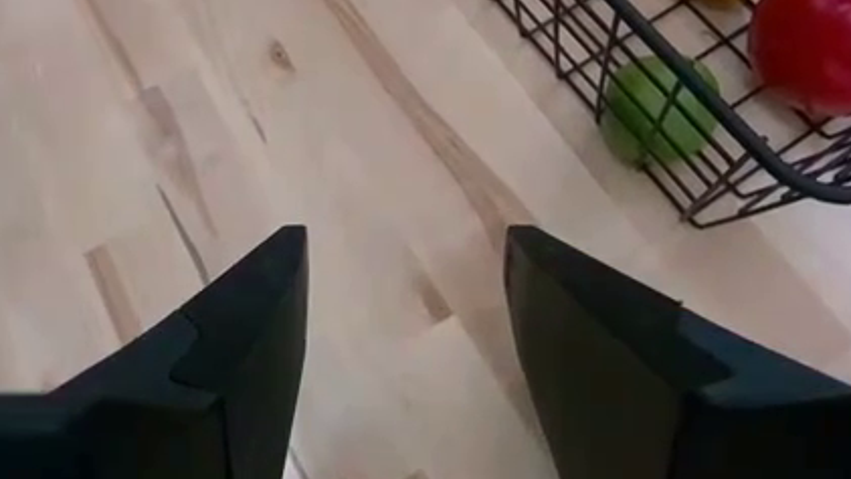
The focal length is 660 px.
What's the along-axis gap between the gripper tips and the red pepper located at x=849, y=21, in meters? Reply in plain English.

Still 0.156 meters.

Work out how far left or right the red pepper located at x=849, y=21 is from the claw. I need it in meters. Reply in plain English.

About 0.178 meters to the right, I think.

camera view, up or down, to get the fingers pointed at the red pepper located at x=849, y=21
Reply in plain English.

Direction: up.

